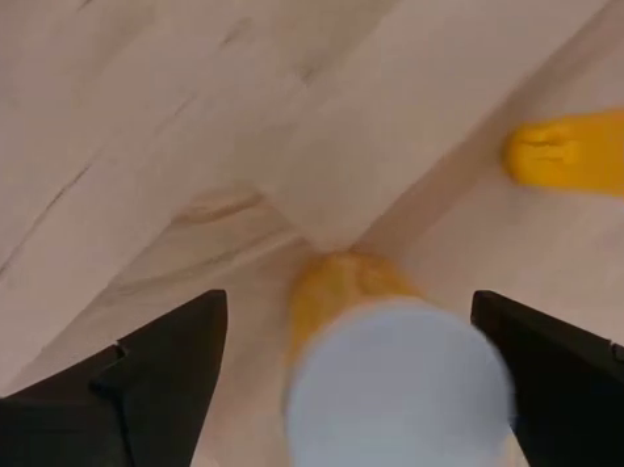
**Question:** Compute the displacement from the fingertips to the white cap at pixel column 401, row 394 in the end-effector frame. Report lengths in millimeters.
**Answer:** right by 6 mm, down by 0 mm and back by 32 mm

